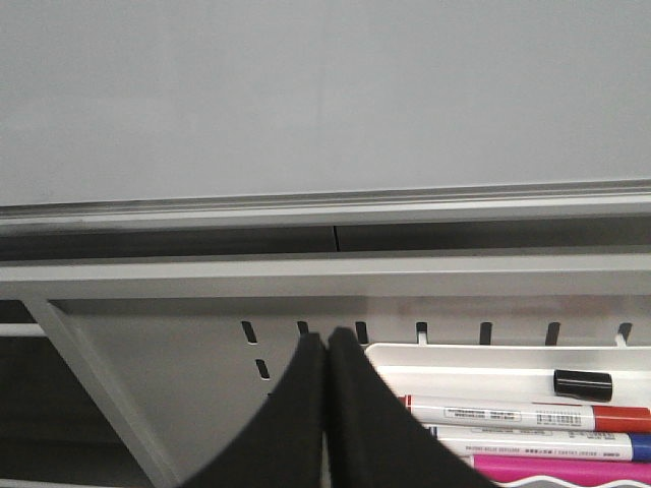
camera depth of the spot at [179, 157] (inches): 10.1
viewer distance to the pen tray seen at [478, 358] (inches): 13.1
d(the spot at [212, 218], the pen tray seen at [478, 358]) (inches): 7.7
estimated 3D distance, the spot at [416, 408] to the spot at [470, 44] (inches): 8.9
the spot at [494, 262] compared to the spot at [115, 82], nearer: spot at [115, 82]
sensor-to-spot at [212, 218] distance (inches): 10.8
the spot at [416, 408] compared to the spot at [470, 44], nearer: spot at [470, 44]
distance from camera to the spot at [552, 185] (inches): 9.3
